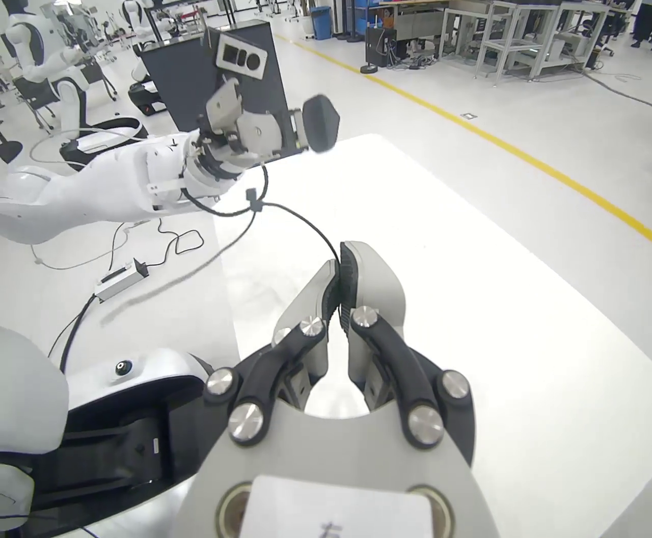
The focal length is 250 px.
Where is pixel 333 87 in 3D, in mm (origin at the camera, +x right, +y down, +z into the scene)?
(38, -2474, 3507)

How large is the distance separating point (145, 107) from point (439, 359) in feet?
14.453

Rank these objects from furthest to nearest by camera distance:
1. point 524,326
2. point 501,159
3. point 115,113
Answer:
point 115,113 → point 501,159 → point 524,326

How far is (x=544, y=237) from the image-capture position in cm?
141.8

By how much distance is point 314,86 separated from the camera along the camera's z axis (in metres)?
3.606

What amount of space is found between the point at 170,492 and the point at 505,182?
241.5cm

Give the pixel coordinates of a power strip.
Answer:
(123, 276)

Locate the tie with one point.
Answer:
(319, 232)

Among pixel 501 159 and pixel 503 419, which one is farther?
pixel 501 159

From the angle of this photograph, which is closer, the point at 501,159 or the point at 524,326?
the point at 524,326

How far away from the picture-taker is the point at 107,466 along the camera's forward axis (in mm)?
568

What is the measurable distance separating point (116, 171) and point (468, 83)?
13.878ft

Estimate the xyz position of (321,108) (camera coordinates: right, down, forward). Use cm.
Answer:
(-1.0, -16.0, 26.2)

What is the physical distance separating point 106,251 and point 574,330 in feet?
8.108

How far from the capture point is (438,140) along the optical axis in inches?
89.37

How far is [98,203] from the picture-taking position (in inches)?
13.24

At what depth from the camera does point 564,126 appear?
226.3cm

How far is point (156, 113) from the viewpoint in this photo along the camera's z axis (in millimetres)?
3268

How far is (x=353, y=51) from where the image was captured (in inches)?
184.27
